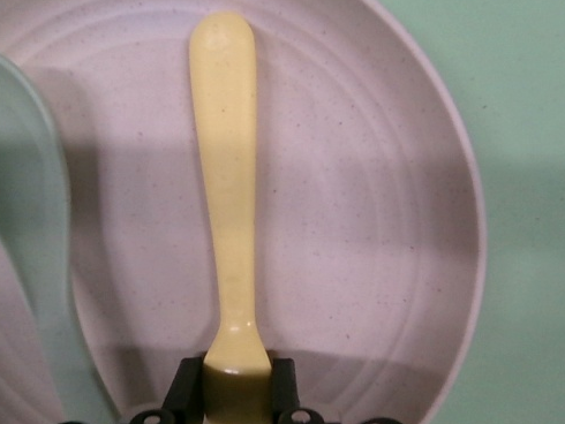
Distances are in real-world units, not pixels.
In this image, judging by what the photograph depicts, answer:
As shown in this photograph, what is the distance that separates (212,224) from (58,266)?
0.180ft

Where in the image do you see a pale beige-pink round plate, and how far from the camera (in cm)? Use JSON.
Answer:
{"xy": [379, 172], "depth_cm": 15.8}

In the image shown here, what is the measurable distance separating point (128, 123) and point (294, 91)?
0.058m

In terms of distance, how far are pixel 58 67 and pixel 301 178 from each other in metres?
0.091

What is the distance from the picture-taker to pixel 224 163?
0.139 metres

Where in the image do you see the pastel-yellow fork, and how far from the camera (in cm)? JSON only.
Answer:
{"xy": [226, 207], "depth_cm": 14.2}

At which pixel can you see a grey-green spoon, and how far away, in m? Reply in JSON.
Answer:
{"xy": [4, 207], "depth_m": 0.142}

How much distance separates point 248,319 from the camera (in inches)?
5.86

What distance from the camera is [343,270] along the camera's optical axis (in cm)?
16.1

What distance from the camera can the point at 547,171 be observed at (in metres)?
0.163

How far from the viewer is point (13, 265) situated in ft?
0.476

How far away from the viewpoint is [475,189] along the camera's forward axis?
15.1 cm

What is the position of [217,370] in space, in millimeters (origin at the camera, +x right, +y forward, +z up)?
(-21, 145, -52)

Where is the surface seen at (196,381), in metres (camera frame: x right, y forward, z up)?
(-0.028, 0.144, -0.056)

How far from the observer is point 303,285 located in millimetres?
161

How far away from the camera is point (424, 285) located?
0.525 ft

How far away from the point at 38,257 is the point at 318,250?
96 mm
